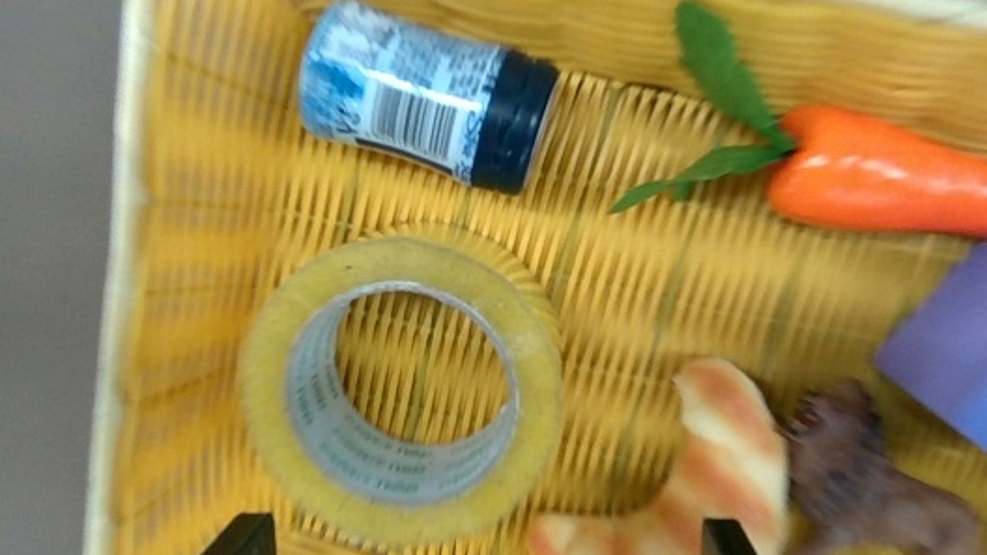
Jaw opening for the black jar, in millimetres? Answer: 43 millimeters
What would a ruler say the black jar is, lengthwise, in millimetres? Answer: 78 millimeters
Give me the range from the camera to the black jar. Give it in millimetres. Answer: 230 millimeters
